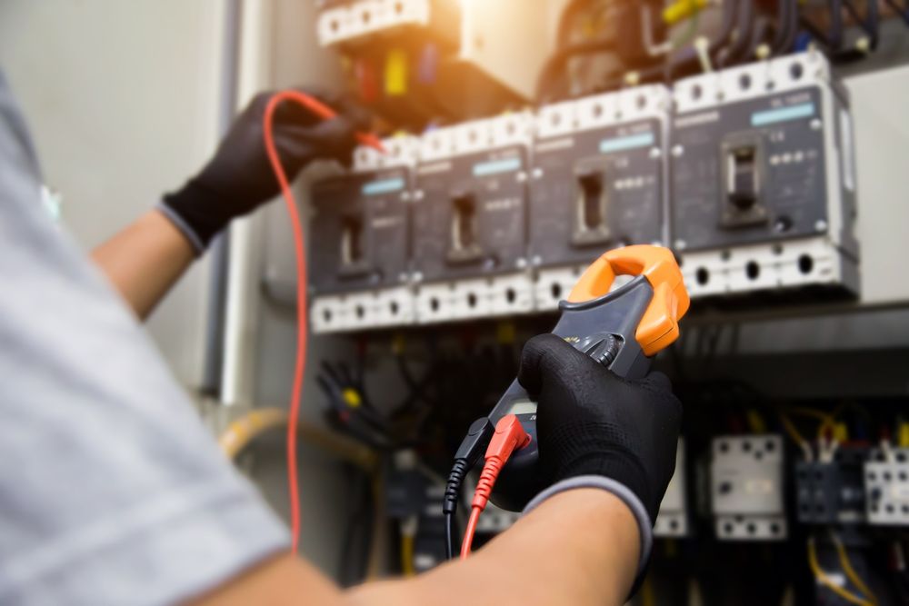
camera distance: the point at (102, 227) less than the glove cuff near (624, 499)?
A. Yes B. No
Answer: B.
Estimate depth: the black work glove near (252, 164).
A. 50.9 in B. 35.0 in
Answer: A.
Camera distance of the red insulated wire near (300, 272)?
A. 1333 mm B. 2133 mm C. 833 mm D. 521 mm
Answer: A.
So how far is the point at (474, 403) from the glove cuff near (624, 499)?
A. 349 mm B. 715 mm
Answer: B.
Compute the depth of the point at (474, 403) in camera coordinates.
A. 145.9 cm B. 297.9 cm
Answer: A.
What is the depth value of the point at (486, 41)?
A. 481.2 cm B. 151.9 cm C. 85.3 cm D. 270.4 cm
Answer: B.
